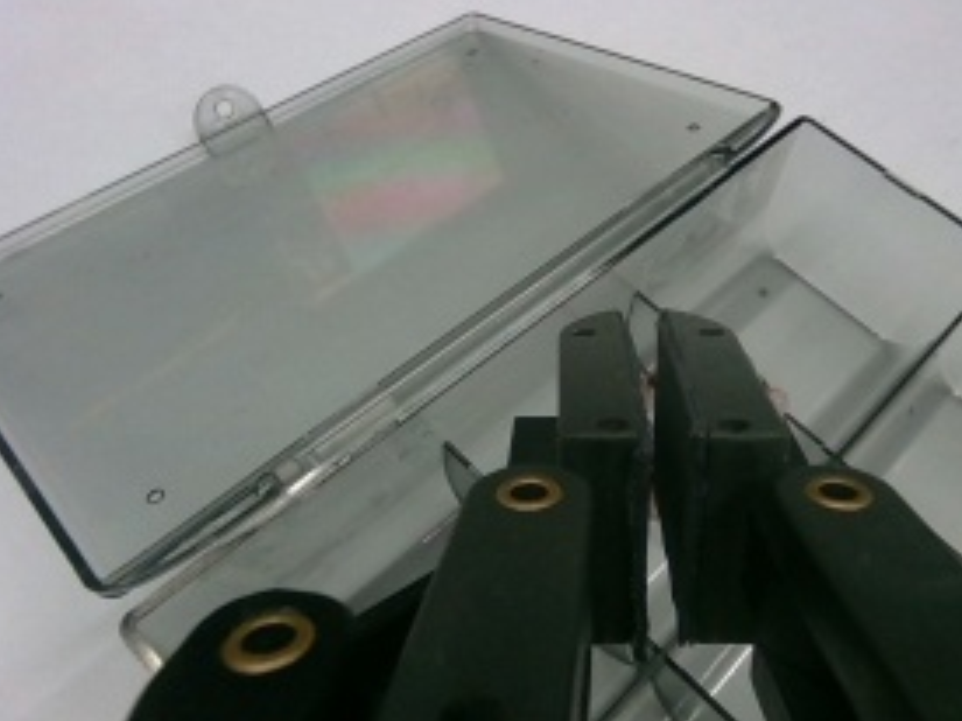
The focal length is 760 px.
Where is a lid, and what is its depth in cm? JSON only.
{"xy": [194, 334], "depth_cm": 18.9}
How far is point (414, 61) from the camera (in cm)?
25.3
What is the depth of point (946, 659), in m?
0.056
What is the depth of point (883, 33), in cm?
29.7
